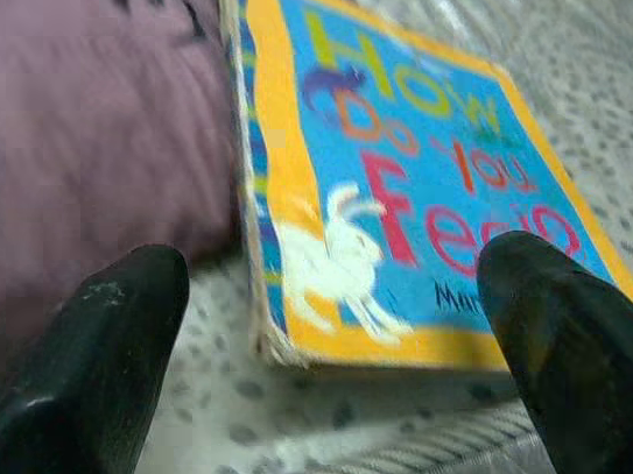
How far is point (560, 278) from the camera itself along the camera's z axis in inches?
2.90

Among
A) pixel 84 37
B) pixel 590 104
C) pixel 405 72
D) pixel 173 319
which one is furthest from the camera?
pixel 590 104

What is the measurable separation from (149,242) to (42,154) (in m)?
0.030

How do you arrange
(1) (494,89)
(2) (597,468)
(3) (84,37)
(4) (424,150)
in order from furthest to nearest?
(1) (494,89), (4) (424,150), (3) (84,37), (2) (597,468)

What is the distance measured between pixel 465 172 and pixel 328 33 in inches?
2.99

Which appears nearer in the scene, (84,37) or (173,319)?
(173,319)

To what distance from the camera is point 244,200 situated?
12.1cm

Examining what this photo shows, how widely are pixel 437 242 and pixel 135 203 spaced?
8.2cm

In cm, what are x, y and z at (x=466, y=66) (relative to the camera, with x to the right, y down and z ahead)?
(7.7, -8.7, 24.4)

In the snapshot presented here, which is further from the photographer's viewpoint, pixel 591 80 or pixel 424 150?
pixel 591 80

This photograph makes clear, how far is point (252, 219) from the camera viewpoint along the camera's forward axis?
0.382 feet

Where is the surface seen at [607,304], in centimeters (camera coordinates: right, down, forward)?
(4.0, 0.9, 6.6)

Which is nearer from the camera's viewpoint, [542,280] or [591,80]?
[542,280]

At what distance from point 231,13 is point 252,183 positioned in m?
0.075

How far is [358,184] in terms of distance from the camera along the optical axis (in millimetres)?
137

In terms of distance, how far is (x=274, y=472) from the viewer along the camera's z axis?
110mm

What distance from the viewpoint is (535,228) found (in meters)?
0.172

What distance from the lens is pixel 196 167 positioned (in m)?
0.121

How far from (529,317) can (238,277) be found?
0.259ft

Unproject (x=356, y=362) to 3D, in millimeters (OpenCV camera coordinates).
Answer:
(9, 27, 103)

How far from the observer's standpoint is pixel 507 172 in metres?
0.190

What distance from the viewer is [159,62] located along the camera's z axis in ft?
0.405

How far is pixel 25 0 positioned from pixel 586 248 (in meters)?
0.196
